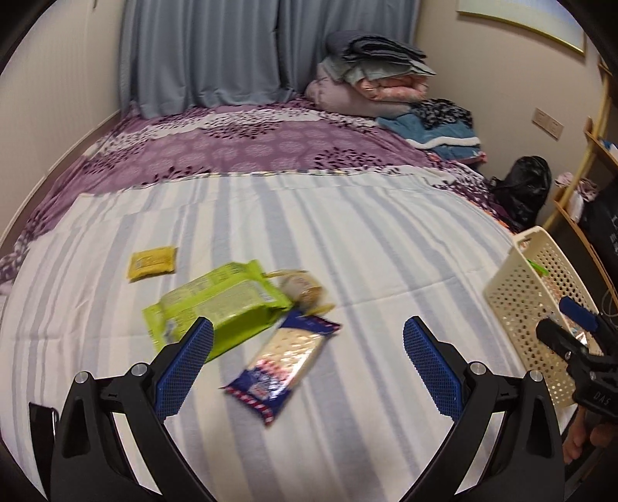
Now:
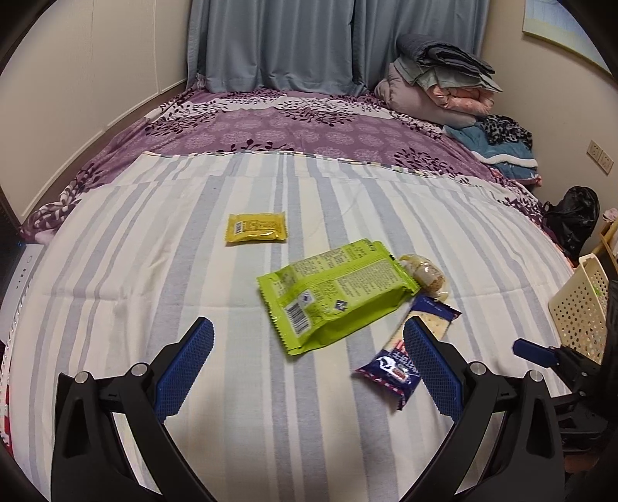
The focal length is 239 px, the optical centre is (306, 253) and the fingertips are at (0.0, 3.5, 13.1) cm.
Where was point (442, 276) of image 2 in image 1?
[321, 287]
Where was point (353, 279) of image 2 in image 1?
[211, 304]
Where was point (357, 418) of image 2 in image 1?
[232, 430]
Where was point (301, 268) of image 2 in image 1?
[168, 299]
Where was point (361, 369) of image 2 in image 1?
[229, 387]
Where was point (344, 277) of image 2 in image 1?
[203, 303]
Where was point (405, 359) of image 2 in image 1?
[265, 378]
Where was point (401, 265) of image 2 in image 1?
[271, 282]
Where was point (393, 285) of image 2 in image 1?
[249, 307]
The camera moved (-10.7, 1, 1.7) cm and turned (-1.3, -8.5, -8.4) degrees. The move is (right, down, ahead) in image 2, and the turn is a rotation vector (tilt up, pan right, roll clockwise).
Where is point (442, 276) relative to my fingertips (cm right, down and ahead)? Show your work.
Match in image 1: (321, 287)
Lens distortion: too large to triangulate
Depth ≈ 22.4 cm
Right of the camera ≈ 14.6 cm
Down from the camera ≈ 2.5 cm
From the fingertips = (right, down, depth) − fingertips = (14.6, 2.5, 22.4) − (0.0, 3.5, 13.1) = (14.6, -1.0, 9.3) cm
Would the fingertips close on that exact spot? no
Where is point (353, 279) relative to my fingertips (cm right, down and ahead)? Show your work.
Match in image 1: (211, 304)
Lens distortion: too large to triangulate
Depth ≈ 20.8 cm
Right of the camera = (x − centre x) × depth / focal length = (353 − 306) × 20.8 / 239 = 4.1 cm
Down from the camera = (y − centre y) × depth / focal length = (279 − 253) × 20.8 / 239 = 2.3 cm
From the fingertips = (right, down, depth) − fingertips = (4.1, 2.3, 20.8) − (0.0, 3.5, 13.1) = (4.1, -1.2, 7.7) cm
Would the fingertips close on that exact spot? no
